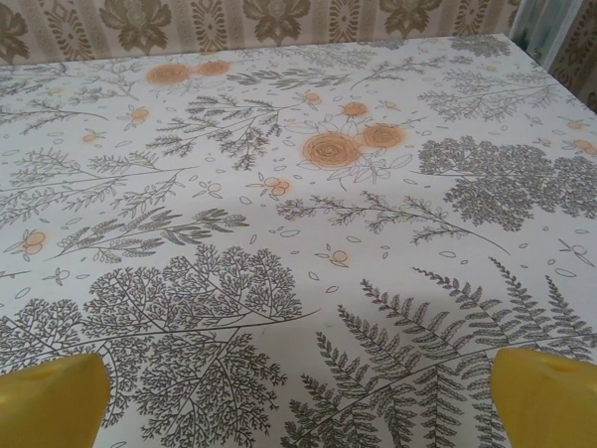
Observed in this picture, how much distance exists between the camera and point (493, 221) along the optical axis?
0.23 meters

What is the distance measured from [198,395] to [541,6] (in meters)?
0.47

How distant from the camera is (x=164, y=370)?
170 mm

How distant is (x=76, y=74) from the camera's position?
1.157ft

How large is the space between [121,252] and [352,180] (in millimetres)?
145

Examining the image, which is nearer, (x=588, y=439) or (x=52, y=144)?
(x=588, y=439)

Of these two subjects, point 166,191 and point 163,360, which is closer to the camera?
point 163,360

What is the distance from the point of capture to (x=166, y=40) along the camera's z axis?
0.39 metres

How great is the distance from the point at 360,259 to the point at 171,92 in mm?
228

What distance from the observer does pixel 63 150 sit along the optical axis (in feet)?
0.91

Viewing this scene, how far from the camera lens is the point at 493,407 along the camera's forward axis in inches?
6.25

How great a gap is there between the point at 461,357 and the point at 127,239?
0.18 m

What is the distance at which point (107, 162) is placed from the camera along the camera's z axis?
10.49 inches

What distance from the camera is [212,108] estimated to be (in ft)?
1.02

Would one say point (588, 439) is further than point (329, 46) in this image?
No

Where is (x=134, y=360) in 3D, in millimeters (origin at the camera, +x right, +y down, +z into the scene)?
(-74, 61, 173)

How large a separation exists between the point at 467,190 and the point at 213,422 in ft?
0.64

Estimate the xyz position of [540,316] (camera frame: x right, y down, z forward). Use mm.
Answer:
(117, 45, 186)

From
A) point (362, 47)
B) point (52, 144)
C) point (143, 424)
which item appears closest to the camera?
point (143, 424)

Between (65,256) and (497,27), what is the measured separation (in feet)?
1.54

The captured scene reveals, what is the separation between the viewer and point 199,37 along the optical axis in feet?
1.29

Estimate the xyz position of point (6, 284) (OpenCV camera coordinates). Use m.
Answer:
(-0.153, 0.032, 0.200)

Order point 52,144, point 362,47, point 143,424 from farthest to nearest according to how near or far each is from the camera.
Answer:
1. point 362,47
2. point 52,144
3. point 143,424
